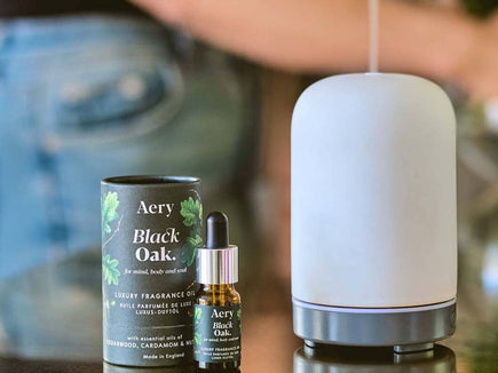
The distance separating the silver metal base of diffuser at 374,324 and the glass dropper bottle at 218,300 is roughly 8.9 cm.
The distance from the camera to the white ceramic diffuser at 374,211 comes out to 96.5 cm.
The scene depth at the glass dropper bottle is 96.0 cm.
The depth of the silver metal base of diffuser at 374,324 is 96.9 cm.
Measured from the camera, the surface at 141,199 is 97.1 cm away.
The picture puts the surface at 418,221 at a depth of 97.1 cm.
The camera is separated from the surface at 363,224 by 96.5 cm.
